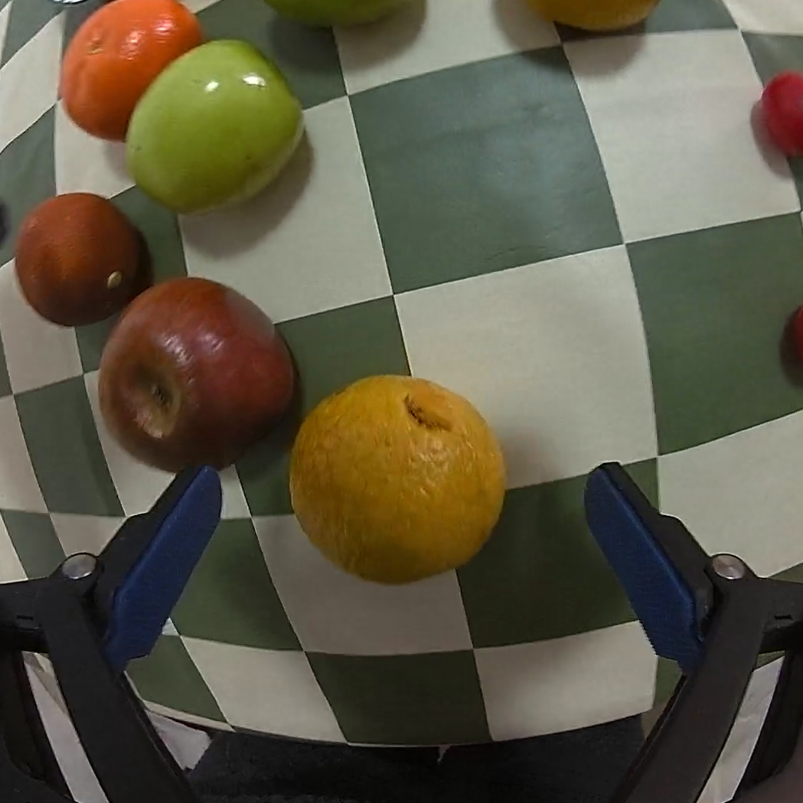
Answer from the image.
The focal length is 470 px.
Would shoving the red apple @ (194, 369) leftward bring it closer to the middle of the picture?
No
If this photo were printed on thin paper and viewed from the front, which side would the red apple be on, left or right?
Left
